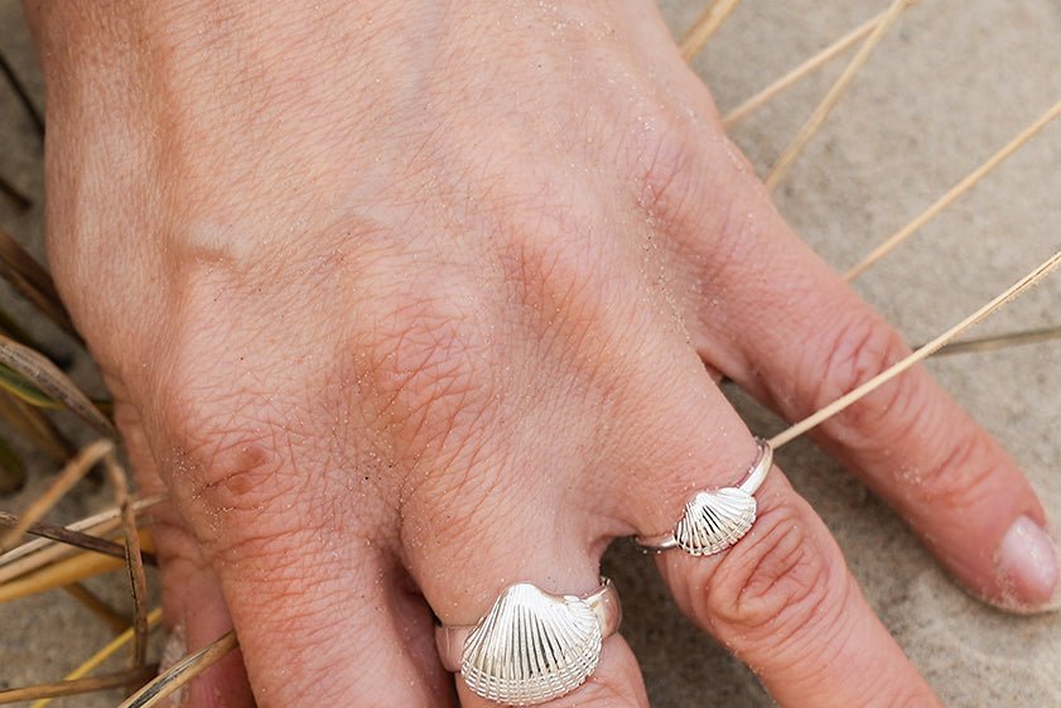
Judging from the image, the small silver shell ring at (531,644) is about two centimetres long.
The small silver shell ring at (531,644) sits twenty-one centimetres from the camera.
